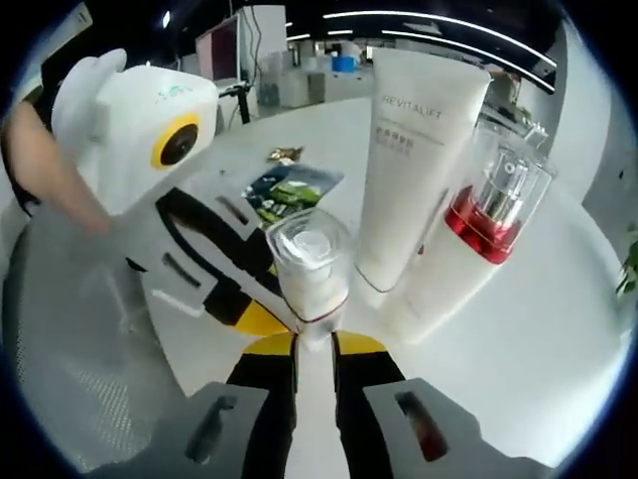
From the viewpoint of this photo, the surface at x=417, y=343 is 16 cm away.
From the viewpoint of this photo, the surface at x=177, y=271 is 10 cm away.
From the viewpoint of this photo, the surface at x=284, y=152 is 39 cm away.
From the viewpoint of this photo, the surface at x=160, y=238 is 9 cm away.
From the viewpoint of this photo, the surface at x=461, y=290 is 9 cm away.
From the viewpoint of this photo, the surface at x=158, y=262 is 9 cm away.
